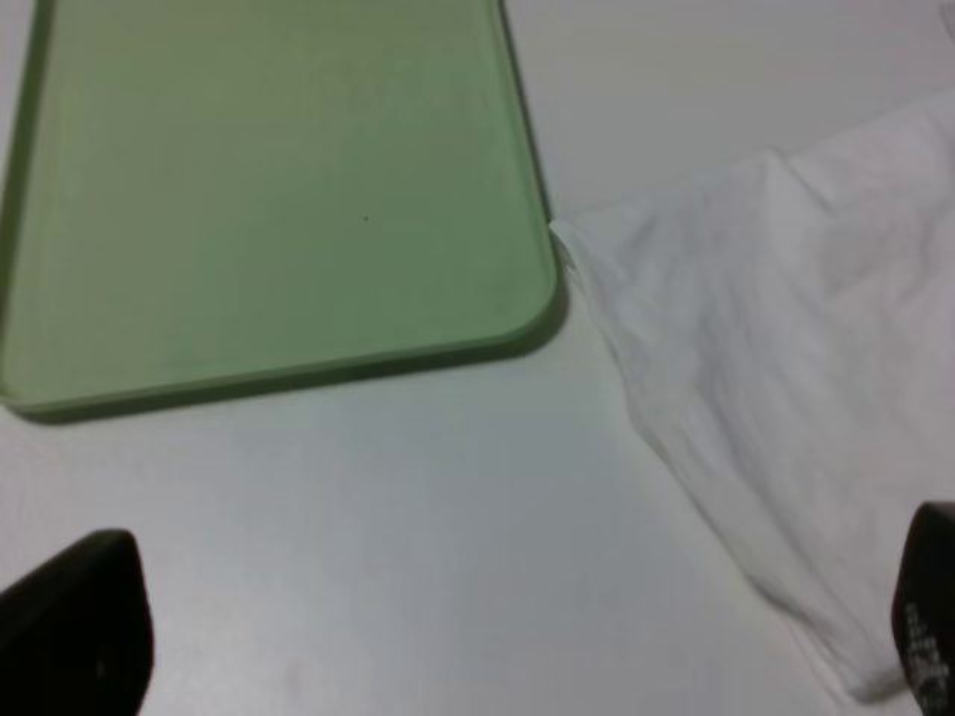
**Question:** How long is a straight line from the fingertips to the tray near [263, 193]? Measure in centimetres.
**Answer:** 36.0

